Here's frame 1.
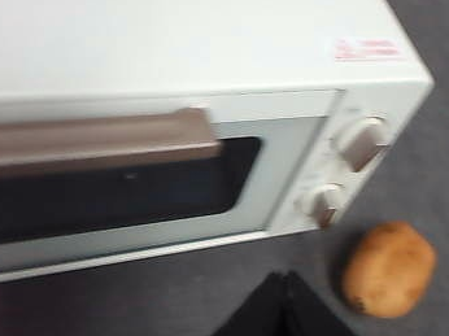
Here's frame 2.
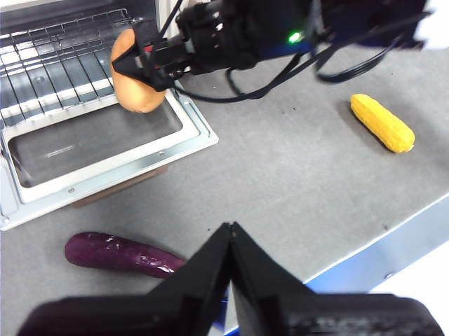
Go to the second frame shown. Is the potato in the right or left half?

Left

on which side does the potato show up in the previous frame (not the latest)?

Right

